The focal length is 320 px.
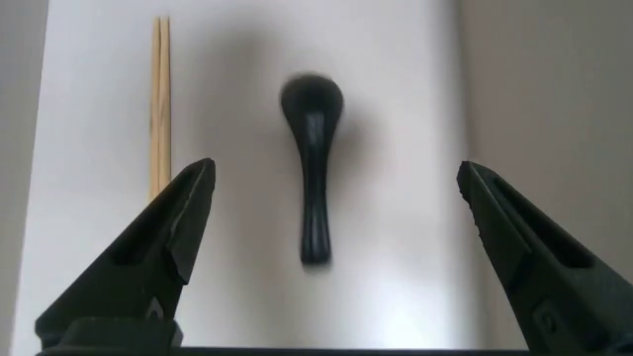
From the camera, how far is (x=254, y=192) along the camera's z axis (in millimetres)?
244

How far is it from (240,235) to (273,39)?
157 mm

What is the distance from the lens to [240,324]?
0.739 ft

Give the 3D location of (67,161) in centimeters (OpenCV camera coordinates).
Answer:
(-17.6, -1.1, 23.0)

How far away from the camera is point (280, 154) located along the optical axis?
0.824ft

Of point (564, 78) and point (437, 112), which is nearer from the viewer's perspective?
point (564, 78)

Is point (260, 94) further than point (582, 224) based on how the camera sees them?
Yes

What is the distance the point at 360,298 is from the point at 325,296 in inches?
1.00

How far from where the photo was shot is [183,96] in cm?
24.8

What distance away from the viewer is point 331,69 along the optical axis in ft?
0.866

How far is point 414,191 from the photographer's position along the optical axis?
25.4cm

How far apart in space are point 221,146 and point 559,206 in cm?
21.8

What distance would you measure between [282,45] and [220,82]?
58mm

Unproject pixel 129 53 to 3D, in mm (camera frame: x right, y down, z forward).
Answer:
(-139, -92, 241)

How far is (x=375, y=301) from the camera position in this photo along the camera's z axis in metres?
0.236

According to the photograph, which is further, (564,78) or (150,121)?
(150,121)

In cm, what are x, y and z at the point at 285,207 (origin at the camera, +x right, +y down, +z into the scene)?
(-2.2, 2.3, 24.4)

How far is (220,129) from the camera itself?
249mm

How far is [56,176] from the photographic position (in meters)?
0.227

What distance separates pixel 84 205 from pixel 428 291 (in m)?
0.257

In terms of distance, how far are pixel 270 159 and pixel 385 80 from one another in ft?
0.379
